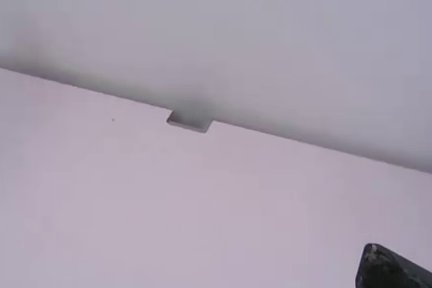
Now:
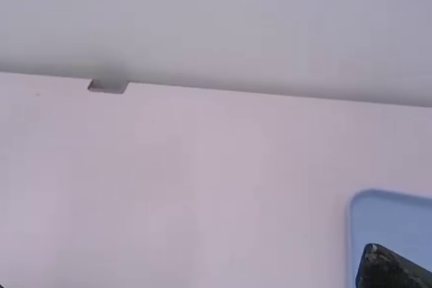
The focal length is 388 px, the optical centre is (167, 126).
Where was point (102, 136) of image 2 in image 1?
[177, 181]
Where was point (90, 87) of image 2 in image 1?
[169, 120]
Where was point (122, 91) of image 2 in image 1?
[204, 130]
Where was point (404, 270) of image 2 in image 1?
on the gripper
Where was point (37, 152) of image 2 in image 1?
[105, 188]
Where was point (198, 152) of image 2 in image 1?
[286, 222]
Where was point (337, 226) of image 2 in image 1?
out of view
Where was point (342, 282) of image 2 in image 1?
out of view
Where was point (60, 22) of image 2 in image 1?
[149, 46]
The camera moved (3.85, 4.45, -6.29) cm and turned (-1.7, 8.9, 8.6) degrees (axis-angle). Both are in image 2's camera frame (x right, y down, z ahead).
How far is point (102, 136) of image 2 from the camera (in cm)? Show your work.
Same point in image 1: (177, 181)
Lens distortion: small
Without the rotation = (177, 181) rotated by (1.7, -8.9, -8.6) degrees = (124, 172)
Parallax in y = 172 - 136 = 36 px
Pixels from centre = 172 - 126 = 46 px
Depth = (focal length * move down - pixels from centre * move ahead) / parallax = (388 * 4.45 - 46 * (-6.29)) / 36 = (1726.6 - (-289.34)) / 36 = 2015.94 / 36 = 56.0 cm
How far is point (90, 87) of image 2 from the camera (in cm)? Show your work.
Same point in image 1: (169, 120)
Lens distortion: small
Without the rotation = (169, 120) rotated by (1.7, -8.9, -8.6) degrees = (107, 113)
Parallax in y = 113 - 87 = 26 px
Pixels from centre = 113 - 126 = -13 px
Depth = (focal length * move down - pixels from centre * move ahead) / parallax = (388 * 4.45 - (-13) * (-6.29)) / 26 = (1726.6 - 81.77) / 26 = 1644.83 / 26 = 63.3 cm
